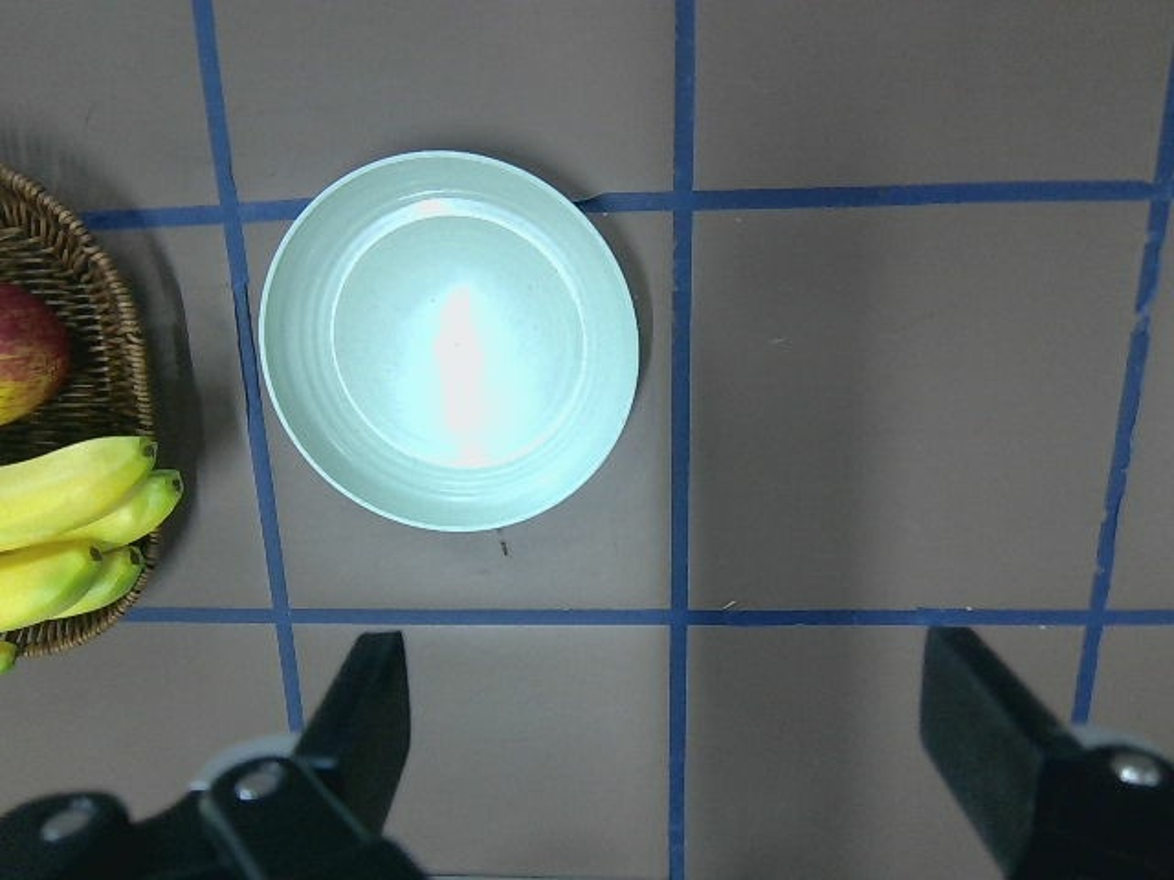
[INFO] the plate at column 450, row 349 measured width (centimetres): 19
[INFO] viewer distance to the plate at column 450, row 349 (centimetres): 46
